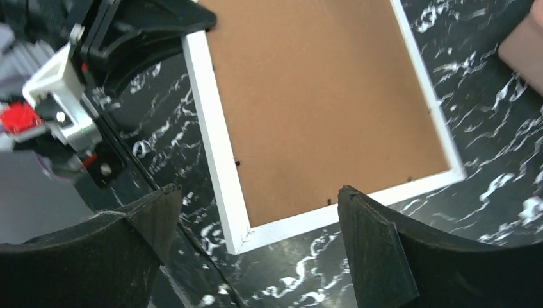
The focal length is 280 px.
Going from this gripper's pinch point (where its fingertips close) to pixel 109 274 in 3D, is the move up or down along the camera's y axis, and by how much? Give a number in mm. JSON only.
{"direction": "down", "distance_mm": 17}

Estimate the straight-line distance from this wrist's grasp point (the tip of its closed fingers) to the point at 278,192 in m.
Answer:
0.111

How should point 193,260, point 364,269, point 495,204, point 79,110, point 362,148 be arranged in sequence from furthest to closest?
point 193,260
point 495,204
point 362,148
point 79,110
point 364,269

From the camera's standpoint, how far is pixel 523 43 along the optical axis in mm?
350

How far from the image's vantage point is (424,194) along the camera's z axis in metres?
0.411

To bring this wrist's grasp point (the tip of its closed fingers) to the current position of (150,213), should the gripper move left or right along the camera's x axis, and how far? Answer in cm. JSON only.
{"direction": "left", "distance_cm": 4.0}

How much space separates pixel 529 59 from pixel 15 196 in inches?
35.57

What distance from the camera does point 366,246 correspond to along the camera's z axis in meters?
0.105

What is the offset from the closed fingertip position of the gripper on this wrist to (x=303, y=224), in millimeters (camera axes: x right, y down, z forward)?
(37, 46, 110)

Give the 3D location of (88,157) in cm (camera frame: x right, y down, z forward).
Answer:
(-35.1, 0.1, 52.4)

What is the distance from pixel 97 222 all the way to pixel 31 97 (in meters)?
0.166

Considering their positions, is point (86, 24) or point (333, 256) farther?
point (333, 256)

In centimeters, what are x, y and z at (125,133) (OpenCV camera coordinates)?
(-27.9, -4.5, 52.4)

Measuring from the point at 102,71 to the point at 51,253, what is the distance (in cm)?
21.9

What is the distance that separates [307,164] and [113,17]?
20.6cm

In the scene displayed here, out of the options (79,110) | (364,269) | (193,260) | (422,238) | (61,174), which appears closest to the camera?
(422,238)

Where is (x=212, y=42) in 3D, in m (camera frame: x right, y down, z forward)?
(-0.058, -0.111, 0.270)

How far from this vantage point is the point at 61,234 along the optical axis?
77 mm

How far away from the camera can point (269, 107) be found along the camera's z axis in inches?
10.86

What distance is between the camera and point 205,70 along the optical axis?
0.259m

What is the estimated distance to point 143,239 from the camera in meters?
0.103

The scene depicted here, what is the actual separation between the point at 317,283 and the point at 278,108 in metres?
0.291

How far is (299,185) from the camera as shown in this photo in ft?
0.875

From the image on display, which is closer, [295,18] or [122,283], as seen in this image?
[122,283]

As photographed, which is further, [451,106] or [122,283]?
[451,106]

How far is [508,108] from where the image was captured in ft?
1.313

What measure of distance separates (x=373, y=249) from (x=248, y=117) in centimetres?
19.2
